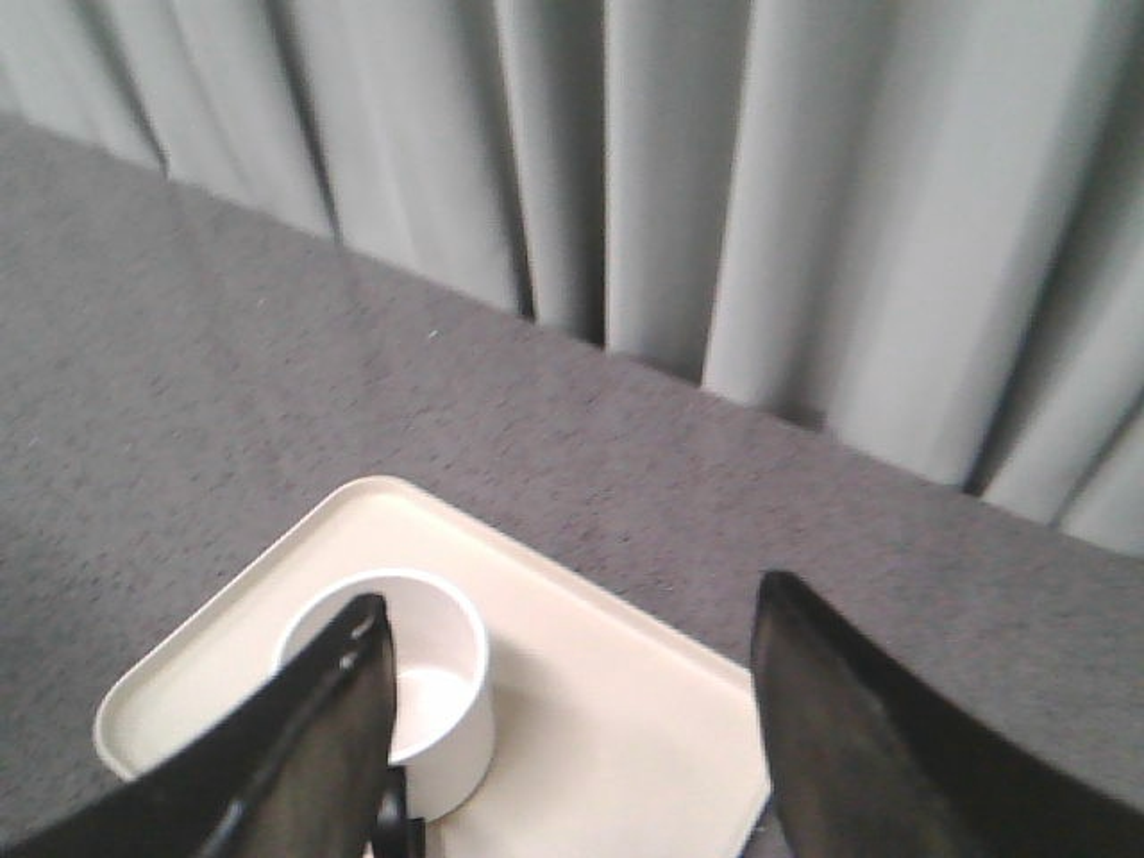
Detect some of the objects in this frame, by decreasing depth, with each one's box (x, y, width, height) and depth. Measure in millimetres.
gray curtain: [0, 0, 1144, 554], 497 mm
beige tray: [93, 477, 676, 381], 448 mm

